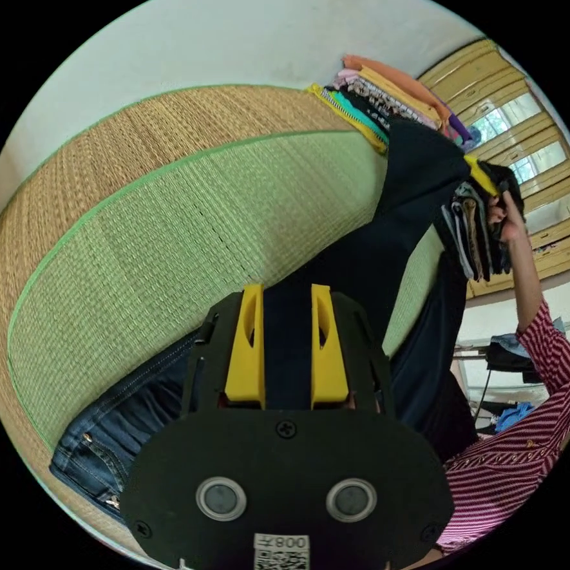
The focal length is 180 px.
- How far apart, point to point, are the point at (x=161, y=221) and the point at (x=224, y=279)?
a: 256 mm b: 374 mm c: 120 mm d: 176 mm
- c
- Quick check: how far is the point at (x=425, y=251) from the point at (x=257, y=192)?
a: 530 mm b: 363 mm c: 774 mm
- a
- Check the photo: how much farther is the point at (x=425, y=251) than the point at (x=257, y=192)?
a: 635 mm b: 355 mm c: 198 mm
- c
- The point at (x=347, y=172) or the point at (x=281, y=437): which one is nearer the camera?
a: the point at (x=347, y=172) b: the point at (x=281, y=437)
- b
- From where this photo was taken, how far away is the point at (x=161, y=221)?
a: 404 mm b: 203 mm c: 803 mm d: 102 mm
- b
- Find the real distance, not the image one, between the point at (x=281, y=437) and the point at (x=347, y=172).
a: 1028 mm b: 4220 mm c: 2083 mm d: 507 mm
- d
- How much distance separates the camera from the point at (x=180, y=216)?
a: 101 mm b: 22 mm c: 47 mm d: 216 mm
- d
- What's the distance from my viewpoint to the point at (x=224, y=279)?
a: 327 mm b: 223 mm
- b
